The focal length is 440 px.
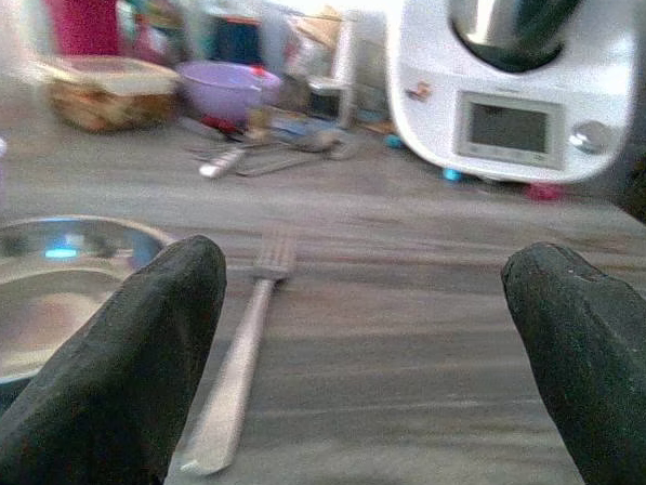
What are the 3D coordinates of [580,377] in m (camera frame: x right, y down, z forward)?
(0.042, 0.022, 0.071)

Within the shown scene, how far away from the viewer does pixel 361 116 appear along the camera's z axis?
70.8 cm

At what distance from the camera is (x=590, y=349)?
0.068 meters

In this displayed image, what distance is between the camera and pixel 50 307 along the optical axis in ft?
0.748

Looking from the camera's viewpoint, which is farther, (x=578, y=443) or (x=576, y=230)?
(x=576, y=230)

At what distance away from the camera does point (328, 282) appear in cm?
28.5

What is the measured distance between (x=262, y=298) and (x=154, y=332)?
19.6 centimetres

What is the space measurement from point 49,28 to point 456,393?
651 millimetres

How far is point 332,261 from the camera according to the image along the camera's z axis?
1.013 feet

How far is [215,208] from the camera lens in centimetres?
36.6

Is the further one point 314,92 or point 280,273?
point 314,92

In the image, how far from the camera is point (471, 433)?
0.626ft

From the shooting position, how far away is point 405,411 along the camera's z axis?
0.199 meters

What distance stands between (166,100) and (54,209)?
24.6cm

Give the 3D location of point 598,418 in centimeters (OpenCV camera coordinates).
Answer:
(4.2, 2.7, 6.7)

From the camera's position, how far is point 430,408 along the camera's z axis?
0.202 meters

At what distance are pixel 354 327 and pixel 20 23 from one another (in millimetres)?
392

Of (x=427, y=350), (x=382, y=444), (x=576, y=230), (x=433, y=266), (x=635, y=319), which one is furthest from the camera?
(x=576, y=230)

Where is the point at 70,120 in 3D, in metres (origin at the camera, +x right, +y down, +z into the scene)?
(-0.292, -0.141, 0.510)

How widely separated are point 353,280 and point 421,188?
0.698 feet

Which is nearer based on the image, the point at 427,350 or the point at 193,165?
the point at 427,350

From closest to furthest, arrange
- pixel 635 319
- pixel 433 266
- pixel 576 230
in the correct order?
pixel 635 319 → pixel 433 266 → pixel 576 230

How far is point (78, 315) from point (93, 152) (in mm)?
286
